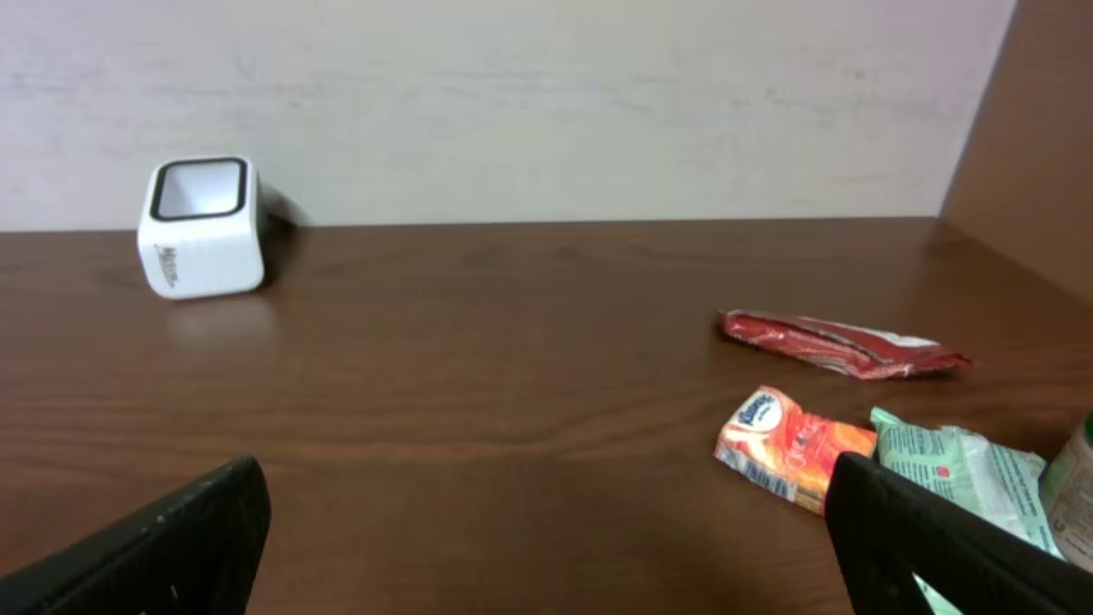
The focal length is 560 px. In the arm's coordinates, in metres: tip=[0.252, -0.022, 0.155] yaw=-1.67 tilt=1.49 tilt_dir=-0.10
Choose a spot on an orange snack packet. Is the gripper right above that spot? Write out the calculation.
Orange snack packet: pixel (779, 443)
Where the gripper would land: below the image
Gap right in the image ≈ 0.130 m
Gap up in the image ≈ 0.165 m
Image right, in the arm's axes = (cos(yaw), sin(yaw)) = (cos(-1.67), sin(-1.67)) = (-0.099, -0.995)
Image up, in the arm's axes = (-sin(yaw), cos(yaw)) = (0.995, -0.099)
Move = gap right * image right + gap up * image up = 0.130 * (-0.099, -0.995) + 0.165 * (0.995, -0.099) = (0.151, -0.146) m
Goal = tip + move = (0.252, -0.022) + (0.151, -0.146) = (0.403, -0.168) m
Length of the move = sqrt(0.151^2 + (-0.146)^2) = 0.210 m
Lined up (within 0.02 m)? 0.210 >= 0.02, so no
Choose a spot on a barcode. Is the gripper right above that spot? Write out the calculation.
Barcode: pixel (760, 477)
Where the gripper would land: below the image
Gap right in the image ≈ 0.120 m
Gap up in the image ≈ 0.156 m
Image right, in the arm's axes = (cos(yaw), sin(yaw)) = (cos(-1.67), sin(-1.67)) = (-0.099, -0.995)
Image up, in the arm's axes = (-sin(yaw), cos(yaw)) = (0.995, -0.099)
Move = gap right * image right + gap up * image up = 0.120 * (-0.099, -0.995) + 0.156 * (0.995, -0.099) = (0.143, -0.135) m
Goal = tip + move = (0.252, -0.022) + (0.143, -0.135) = (0.395, -0.157) m
Length of the move = sqrt(0.143^2 + (-0.135)^2) = 0.197 m
Lined up (within 0.02 m)? 0.197 >= 0.02, so no
